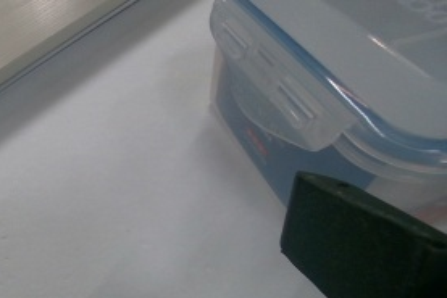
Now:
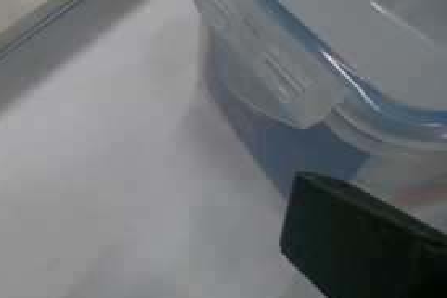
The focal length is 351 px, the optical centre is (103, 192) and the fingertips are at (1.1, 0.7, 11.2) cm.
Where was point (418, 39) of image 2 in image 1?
[419, 75]
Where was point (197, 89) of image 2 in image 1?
[210, 112]
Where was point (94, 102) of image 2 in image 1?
[111, 120]
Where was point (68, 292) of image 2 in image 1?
out of view
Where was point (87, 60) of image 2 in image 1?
[105, 81]
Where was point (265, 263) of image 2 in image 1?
[274, 277]
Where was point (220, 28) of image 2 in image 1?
[236, 57]
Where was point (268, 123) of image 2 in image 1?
[280, 145]
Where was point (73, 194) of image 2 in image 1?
[90, 206]
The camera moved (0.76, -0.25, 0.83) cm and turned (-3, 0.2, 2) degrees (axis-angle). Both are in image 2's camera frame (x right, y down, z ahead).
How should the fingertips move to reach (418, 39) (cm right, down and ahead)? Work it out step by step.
Same point in image 1: (419, 75)
Lens distortion: small
With the camera's turn undone = (419, 75) rotated by (3, -0.2, -2) degrees = (418, 43)
Parallax in y = 43 - 39 = 4 px, too small to triangulate
Depth by eye: about 9.4 cm
Right of the camera = (x - centre x) * depth / focal length = (418 - 103) * 9.4 / 351 = 8.4 cm
Down from the camera = (y - centre y) * depth / focal length = (39 - 192) * 9.4 / 351 = -4.1 cm
Offset = (right, down, depth) - fingertips = (8.4, -4.1, 9.4) - (1.1, 0.7, 11.2) = (7.3, -4.8, -1.8) cm
Between the fingers? no
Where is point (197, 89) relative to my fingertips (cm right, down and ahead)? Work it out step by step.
Same point in image 1: (210, 112)
Lens distortion: small
With the camera's turn undone = (210, 112) rotated by (3, -0.2, -2) degrees = (207, 89)
Parallax in x = 207 - 197 = 10 px
Pixels from centre = 207 - 103 = 104 px
Depth = (focal length * move right - pixels from centre * move ahead) / parallax = (351 * 0.76 - 104 * 0.83) / 10 = (266.76 - 86.32) / 10 = 180.44 / 10 = 18.0 cm
Right of the camera = (x - centre x) * depth / focal length = (197 - 103) * 18.0 / 351 = 4.8 cm
Down from the camera = (y - centre y) * depth / focal length = (89 - 192) * 18.0 / 351 = -5.3 cm
Offset = (right, down, depth) - fingertips = (4.8, -5.3, 18.0) - (1.1, 0.7, 11.2) = (3.7, -6.0, 6.8) cm
Between the fingers? no
